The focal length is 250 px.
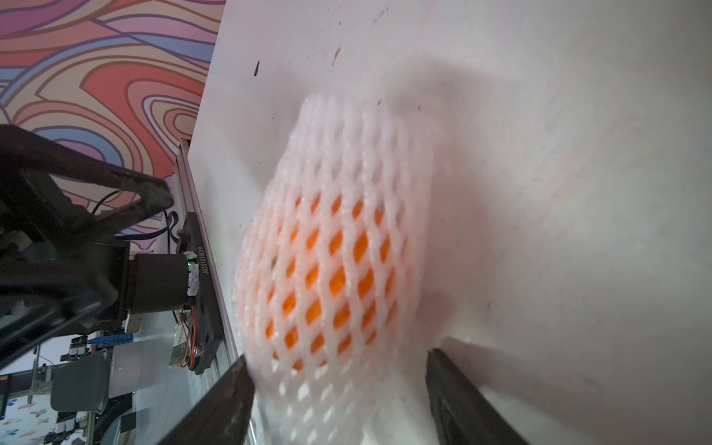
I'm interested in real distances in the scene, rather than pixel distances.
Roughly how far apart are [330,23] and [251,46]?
0.146m

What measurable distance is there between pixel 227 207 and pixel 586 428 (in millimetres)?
294

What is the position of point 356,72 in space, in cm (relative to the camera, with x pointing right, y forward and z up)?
(0.8, 14.4, 8.0)

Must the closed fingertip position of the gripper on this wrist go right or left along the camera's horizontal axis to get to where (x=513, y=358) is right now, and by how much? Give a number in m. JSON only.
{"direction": "right", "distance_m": 0.054}

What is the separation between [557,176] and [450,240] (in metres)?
0.037

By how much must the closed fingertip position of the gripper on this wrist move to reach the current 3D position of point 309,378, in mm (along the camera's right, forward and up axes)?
(-11, -19, 6)

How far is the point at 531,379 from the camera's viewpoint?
7.6cm

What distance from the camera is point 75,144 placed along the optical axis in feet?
1.377

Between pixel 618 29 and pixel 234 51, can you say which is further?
pixel 234 51

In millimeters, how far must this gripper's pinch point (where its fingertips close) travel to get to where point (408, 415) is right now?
37

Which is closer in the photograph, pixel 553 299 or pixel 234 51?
pixel 553 299

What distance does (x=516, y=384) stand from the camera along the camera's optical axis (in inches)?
3.09

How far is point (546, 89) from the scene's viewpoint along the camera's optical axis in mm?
79

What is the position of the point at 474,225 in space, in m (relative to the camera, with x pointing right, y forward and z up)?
(0.048, 0.091, -0.001)

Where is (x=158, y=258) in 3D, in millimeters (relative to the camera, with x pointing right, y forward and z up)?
(-215, 290, -39)

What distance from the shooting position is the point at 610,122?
0.068 m

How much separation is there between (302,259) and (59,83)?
554 millimetres

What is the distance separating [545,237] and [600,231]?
12 mm

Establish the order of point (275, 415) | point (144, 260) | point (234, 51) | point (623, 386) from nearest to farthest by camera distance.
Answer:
point (623, 386) → point (275, 415) → point (144, 260) → point (234, 51)

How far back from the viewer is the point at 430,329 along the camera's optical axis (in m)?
0.100

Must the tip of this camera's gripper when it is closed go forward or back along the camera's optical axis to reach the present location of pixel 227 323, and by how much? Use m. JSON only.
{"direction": "forward", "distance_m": 0.150}

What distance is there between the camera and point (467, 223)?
0.093 meters

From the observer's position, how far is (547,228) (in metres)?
0.076

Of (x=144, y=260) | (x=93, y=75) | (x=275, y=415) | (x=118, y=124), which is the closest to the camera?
(x=275, y=415)

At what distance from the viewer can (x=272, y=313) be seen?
7.6 cm

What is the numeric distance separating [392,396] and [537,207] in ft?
0.298

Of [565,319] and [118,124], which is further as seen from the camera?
[118,124]
